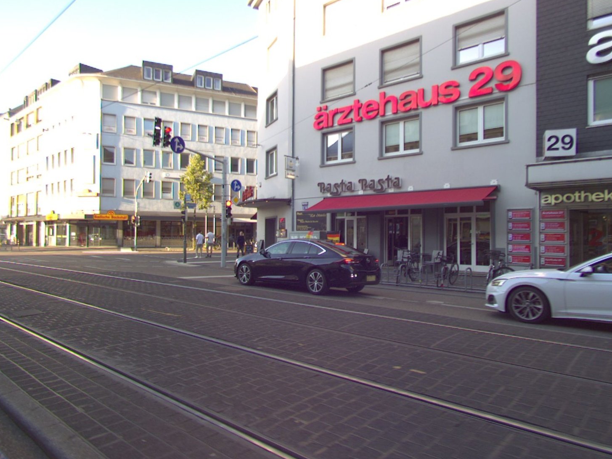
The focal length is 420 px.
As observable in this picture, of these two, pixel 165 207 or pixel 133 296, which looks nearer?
pixel 133 296

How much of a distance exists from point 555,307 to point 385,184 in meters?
11.4

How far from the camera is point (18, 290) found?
35.2 ft

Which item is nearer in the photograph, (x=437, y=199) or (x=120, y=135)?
(x=437, y=199)

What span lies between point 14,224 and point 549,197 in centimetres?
6068

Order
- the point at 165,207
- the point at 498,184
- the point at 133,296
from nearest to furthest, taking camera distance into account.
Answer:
the point at 133,296
the point at 498,184
the point at 165,207

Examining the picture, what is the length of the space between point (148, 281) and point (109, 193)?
3199 cm

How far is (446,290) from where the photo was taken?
40.7ft

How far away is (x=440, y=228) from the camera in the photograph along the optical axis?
1646cm

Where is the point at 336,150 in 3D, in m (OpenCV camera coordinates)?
(1.49, -3.71, 20.21)

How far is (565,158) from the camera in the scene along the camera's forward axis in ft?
44.1

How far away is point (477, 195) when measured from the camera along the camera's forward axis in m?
14.3

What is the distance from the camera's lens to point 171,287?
1123cm

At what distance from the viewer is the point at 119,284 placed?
39.8 ft

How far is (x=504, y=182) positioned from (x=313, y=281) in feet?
28.1

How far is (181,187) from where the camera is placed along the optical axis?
145 ft

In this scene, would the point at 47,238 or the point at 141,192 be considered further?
the point at 47,238

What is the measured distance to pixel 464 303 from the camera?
10.0 meters

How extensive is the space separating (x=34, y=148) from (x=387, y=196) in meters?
48.0

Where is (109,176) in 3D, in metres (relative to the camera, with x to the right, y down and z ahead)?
(-19.27, -5.01, 41.05)

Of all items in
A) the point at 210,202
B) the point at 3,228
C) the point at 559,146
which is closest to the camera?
the point at 559,146

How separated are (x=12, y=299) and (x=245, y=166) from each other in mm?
38701

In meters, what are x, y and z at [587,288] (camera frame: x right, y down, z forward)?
(4.59, 0.93, 6.85)
